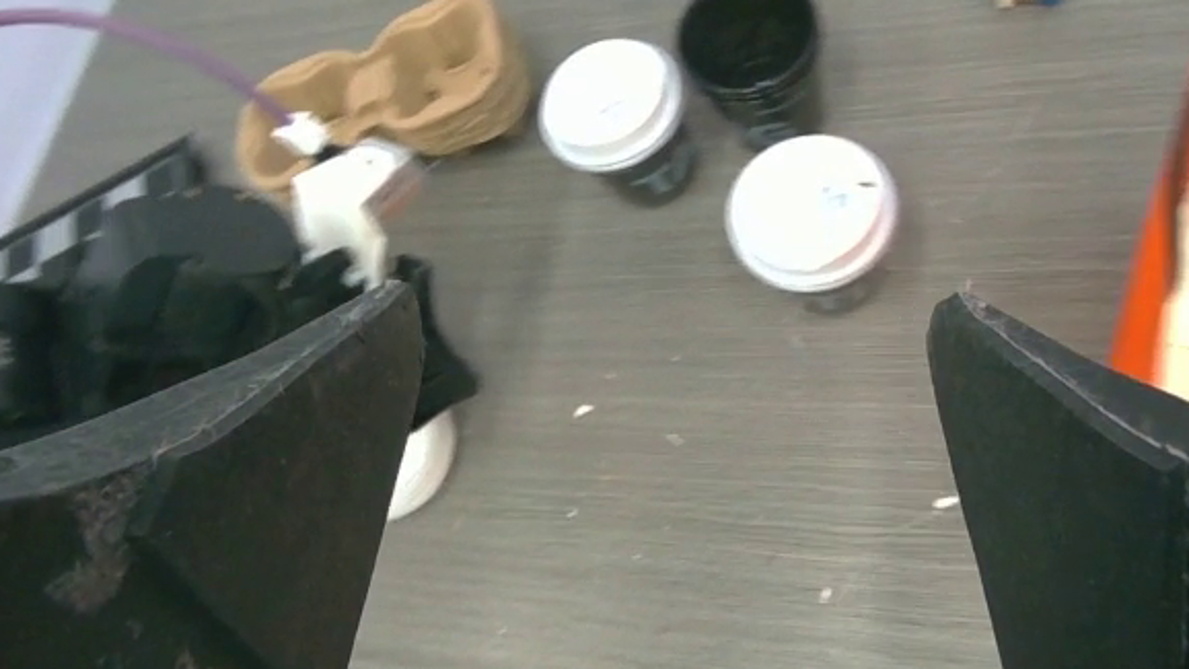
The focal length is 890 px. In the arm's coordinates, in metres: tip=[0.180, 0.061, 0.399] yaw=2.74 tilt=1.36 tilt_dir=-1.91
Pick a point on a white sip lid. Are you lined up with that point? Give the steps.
White sip lid: pixel (813, 204)
Spot straight below the gripper: (887, 555)
Gap right in the image ≈ -0.012 m
Gap up in the image ≈ 0.166 m
Image right, in the arm's axes = (cos(yaw), sin(yaw)) = (cos(2.74), sin(2.74)) = (-0.920, 0.391)
Image up, in the arm's axes = (-sin(yaw), cos(yaw)) = (-0.391, -0.920)
Move = gap right × image right + gap up × image up = -0.012 × (-0.920, 0.391) + 0.166 × (-0.391, -0.920) = (-0.054, -0.157) m
Goal = tip + move = (0.180, 0.061) + (-0.054, -0.157) = (0.126, -0.096) m
Distance to move = √((-0.054)² + (-0.157)²) = 0.166 m
Lined up (within 0.02 m)? 0.166 ≥ 0.02, so no
